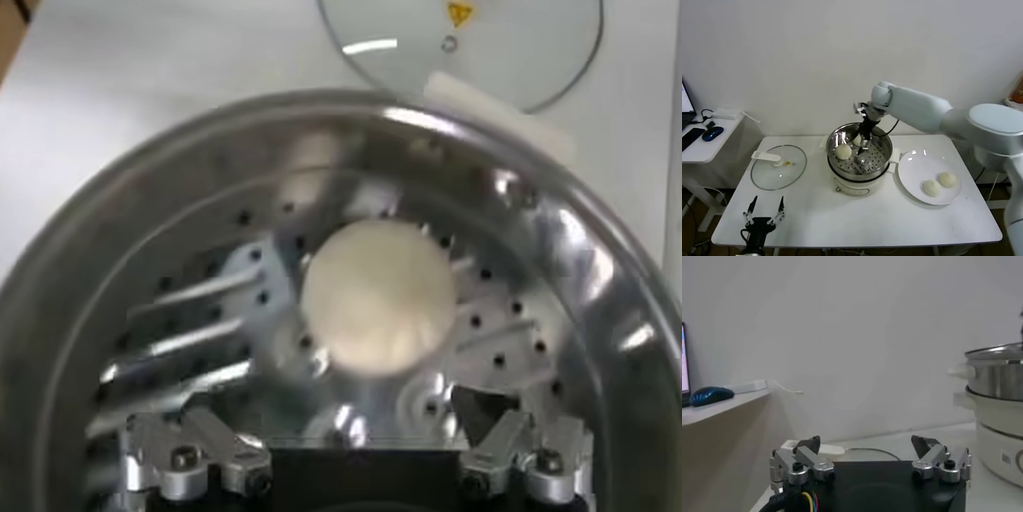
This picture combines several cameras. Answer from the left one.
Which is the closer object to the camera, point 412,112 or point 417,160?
point 412,112

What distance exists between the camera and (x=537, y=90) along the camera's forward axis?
530mm

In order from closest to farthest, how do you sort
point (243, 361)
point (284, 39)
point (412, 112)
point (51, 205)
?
point (412, 112), point (243, 361), point (51, 205), point (284, 39)

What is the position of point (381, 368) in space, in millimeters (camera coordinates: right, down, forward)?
(20, 54, 267)

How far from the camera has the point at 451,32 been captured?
20.55 inches

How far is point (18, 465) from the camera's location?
0.751 feet

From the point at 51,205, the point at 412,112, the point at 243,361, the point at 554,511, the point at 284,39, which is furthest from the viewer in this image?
the point at 284,39

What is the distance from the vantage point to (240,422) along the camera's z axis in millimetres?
273

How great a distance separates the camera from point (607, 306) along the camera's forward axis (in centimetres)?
26.5

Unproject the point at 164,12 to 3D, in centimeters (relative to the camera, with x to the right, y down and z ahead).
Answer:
(-16.2, -22.3, 51.1)

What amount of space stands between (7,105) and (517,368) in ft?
1.489

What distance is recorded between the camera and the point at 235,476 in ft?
0.475

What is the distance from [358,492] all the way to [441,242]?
0.596 feet

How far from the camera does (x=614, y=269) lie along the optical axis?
9.73 inches

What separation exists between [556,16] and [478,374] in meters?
0.419

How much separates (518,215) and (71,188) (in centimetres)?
35.4

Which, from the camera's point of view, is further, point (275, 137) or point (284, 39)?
point (284, 39)

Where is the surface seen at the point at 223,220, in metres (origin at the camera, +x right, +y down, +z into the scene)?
(-0.063, -0.019, 0.298)

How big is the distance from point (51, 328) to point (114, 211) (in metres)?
0.059

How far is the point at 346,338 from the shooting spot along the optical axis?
25.9 cm

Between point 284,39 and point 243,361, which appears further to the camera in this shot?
point 284,39

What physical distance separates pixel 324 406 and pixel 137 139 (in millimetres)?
306

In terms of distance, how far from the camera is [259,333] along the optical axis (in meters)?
0.285
